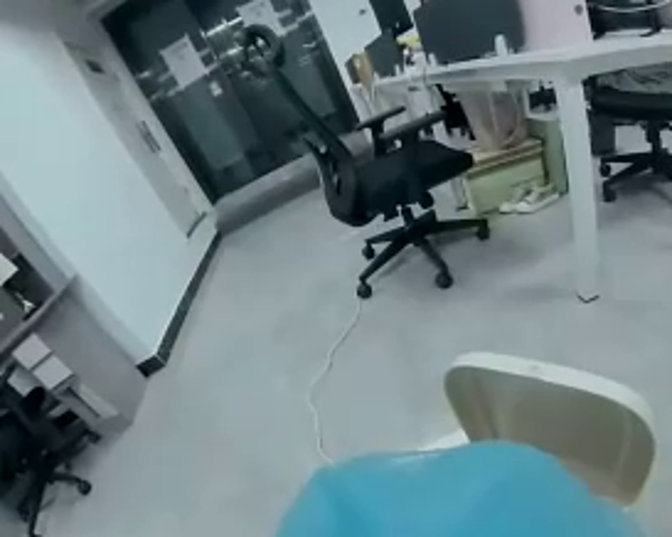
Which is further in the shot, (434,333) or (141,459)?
(141,459)

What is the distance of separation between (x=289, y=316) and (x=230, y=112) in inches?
120.97

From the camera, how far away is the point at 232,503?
102.0 cm

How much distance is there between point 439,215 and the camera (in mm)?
2123

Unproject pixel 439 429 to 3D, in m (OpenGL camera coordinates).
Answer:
(0.278, -0.430, -0.915)

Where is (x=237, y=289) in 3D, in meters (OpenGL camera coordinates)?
(-0.669, -0.126, -2.583)

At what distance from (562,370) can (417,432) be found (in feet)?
2.728

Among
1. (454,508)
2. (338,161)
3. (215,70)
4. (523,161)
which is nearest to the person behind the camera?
(454,508)

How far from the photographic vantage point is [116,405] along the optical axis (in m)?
1.767

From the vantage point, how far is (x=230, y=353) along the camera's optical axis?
1.858m

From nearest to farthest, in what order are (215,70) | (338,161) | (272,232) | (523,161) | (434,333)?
1. (434,333)
2. (338,161)
3. (523,161)
4. (272,232)
5. (215,70)

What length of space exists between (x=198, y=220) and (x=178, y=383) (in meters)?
2.335

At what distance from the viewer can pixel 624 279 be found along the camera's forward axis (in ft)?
3.554

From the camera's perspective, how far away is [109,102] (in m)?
3.274

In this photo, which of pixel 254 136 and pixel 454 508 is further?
pixel 254 136

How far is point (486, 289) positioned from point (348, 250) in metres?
1.037

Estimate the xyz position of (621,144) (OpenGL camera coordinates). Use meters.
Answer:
(1.743, 0.920, -2.039)

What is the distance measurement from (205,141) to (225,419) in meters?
3.559

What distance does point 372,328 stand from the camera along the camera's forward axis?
146.9cm

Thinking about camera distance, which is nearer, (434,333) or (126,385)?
(434,333)

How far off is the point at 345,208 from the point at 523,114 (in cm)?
107.2

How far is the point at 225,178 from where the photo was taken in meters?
4.355

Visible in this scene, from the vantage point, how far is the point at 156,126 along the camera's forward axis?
3.971 m
